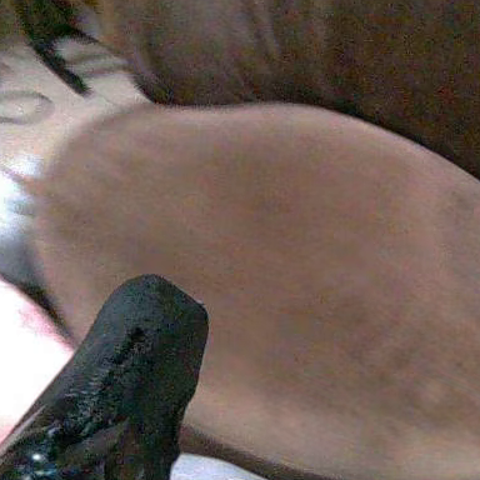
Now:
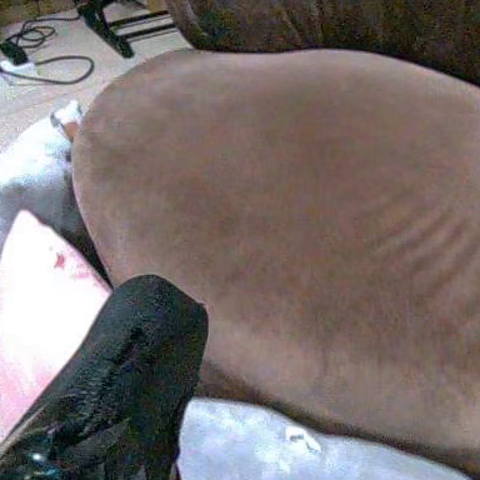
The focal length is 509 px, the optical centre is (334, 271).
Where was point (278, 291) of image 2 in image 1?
[230, 349]
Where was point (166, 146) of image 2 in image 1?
[124, 208]
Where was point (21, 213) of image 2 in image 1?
out of view
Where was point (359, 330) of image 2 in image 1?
[304, 383]
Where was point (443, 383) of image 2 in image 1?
[378, 428]
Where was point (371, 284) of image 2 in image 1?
[315, 339]
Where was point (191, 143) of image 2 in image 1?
[148, 204]
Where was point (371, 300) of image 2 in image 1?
[315, 354]
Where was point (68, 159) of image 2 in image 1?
[27, 215]
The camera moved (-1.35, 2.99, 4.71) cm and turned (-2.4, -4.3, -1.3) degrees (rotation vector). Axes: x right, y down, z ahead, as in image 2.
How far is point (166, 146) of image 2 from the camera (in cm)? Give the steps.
Same point in image 1: (124, 208)
Lens distortion: small
With the camera's turn undone = (124, 208) rotated by (2.4, 4.3, 1.3) degrees = (168, 184)
Parallax in y = 184 - 146 = 38 px
Pixels from centre = 184 - 271 = -87 px
Depth = (focal length · move down - pixels from centre · move ahead) / parallax = (509 · 2.99 - (-87) · 4.71) / 38 = (1521.91 - (-409.77)) / 38 = 1931.68 / 38 = 50.8 cm
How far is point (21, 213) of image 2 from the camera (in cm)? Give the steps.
Same point in image 1: out of view, so can't triangulate
Depth ≈ 53.6 cm
